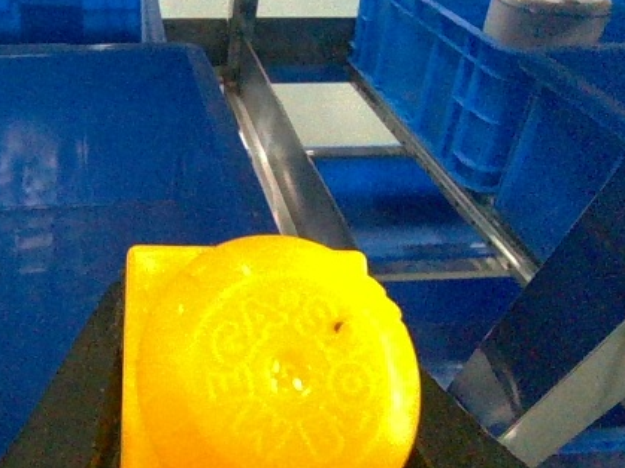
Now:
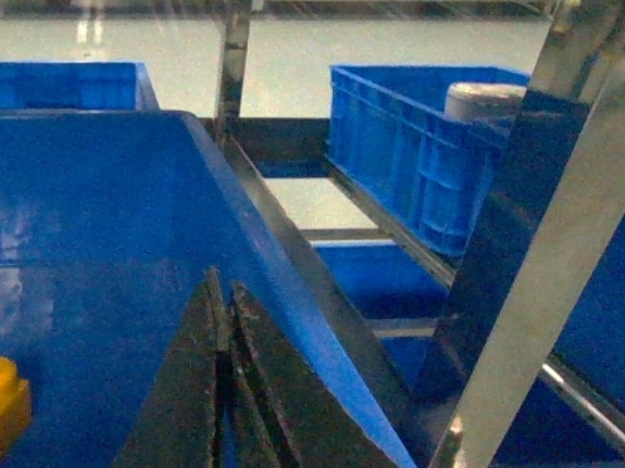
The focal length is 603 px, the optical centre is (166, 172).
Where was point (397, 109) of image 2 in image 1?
[435, 22]
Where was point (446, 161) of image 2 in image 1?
[486, 91]
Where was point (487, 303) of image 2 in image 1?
[538, 364]
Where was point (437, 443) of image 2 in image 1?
out of view
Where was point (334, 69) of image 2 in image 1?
out of view
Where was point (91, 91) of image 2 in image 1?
out of view
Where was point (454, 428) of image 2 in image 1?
hidden
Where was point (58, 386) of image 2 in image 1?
[57, 359]
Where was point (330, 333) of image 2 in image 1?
hidden
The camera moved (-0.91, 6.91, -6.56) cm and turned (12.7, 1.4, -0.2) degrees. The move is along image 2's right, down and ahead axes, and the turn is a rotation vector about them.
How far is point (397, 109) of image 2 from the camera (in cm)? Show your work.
Match in image 1: (435, 22)
Lens distortion: small
With the camera's turn undone = (435, 22) rotated by (-12.7, -1.4, 0.2) degrees = (410, 160)
Disparity in y = 160 - 109 = 51 px
Pixels from centre = 160 - 172 = -12 px
Depth = (focal length * move down - pixels from centre * move ahead) / disparity = (603 * 6.91 - (-12) * (-6.56)) / 51 = (4166.73 - 78.72) / 51 = 4088.01 / 51 = 80.2 cm
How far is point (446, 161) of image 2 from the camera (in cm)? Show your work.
Match in image 1: (486, 91)
Lens distortion: small
With the camera's turn undone = (486, 91) rotated by (-12.7, -1.4, 0.2) degrees = (466, 227)
Disparity in y = 227 - 161 = 66 px
Pixels from centre = 227 - 172 = 55 px
Depth = (focal length * move down - pixels from centre * move ahead) / disparity = (603 * 6.91 - 55 * (-6.56)) / 66 = (4166.73 - (-360.8)) / 66 = 4527.53 / 66 = 68.6 cm
